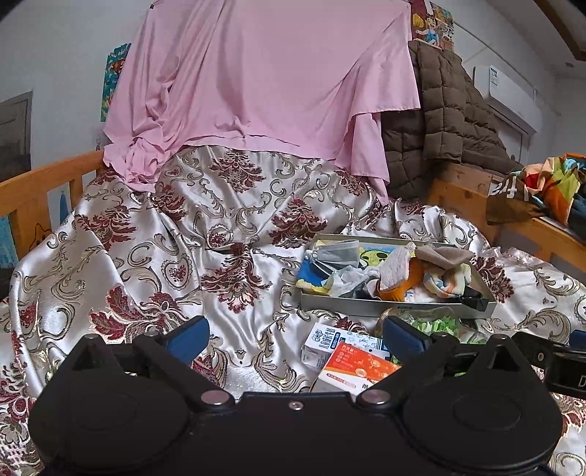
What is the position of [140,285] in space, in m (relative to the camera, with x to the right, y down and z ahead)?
(-0.211, 0.044, 0.327)

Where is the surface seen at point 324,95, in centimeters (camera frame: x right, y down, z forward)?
(12.2, -68.4, 104.6)

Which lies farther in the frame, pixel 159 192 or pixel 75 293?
pixel 159 192

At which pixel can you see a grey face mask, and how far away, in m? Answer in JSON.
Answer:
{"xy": [339, 253], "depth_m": 0.500}

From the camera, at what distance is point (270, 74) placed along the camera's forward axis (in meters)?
0.953

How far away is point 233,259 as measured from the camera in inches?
20.49

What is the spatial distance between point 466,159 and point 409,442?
1.001 metres

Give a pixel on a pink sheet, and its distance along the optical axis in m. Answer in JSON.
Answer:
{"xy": [264, 81], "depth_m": 0.949}

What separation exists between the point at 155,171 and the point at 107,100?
61.3 cm

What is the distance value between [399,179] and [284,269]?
23.96 inches

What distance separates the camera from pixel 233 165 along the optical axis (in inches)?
29.89

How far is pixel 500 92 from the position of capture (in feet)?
3.758

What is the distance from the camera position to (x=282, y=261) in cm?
57.0

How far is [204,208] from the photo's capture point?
0.583m

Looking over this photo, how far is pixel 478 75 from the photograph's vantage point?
46.71 inches

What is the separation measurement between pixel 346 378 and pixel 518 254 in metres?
0.555

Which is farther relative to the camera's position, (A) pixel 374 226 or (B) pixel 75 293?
(A) pixel 374 226

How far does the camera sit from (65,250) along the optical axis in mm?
341

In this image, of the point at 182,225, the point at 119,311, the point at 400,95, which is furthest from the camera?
the point at 400,95
